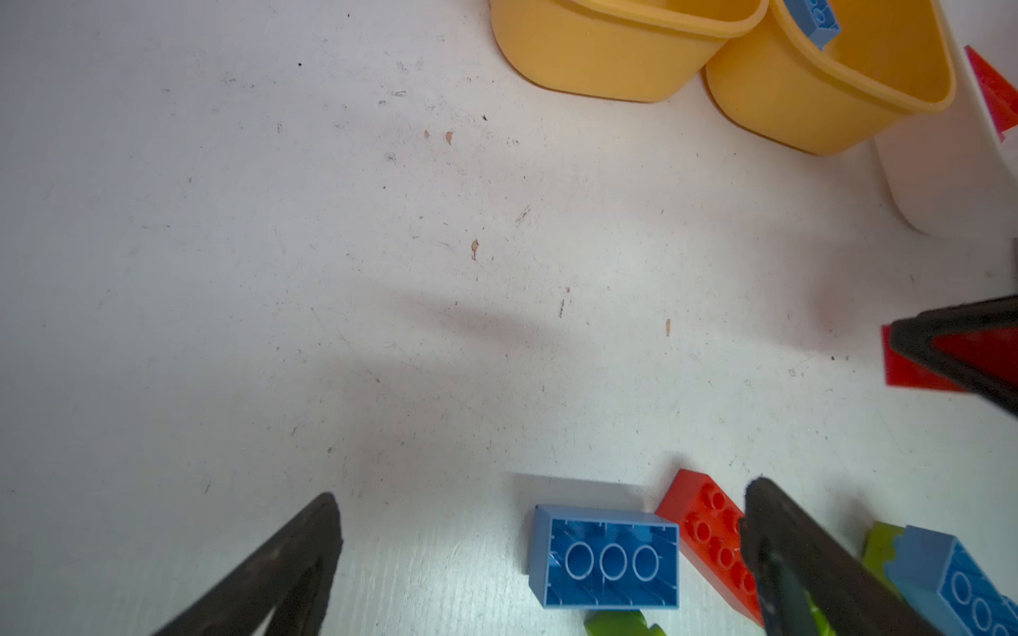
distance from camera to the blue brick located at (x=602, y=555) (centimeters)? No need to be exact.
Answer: 16 cm
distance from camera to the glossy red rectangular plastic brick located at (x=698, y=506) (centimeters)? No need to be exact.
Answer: 17 cm
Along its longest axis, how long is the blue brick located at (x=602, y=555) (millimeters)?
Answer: 68 mm
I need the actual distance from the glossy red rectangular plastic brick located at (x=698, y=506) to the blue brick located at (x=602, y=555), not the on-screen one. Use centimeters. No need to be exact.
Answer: 5 cm
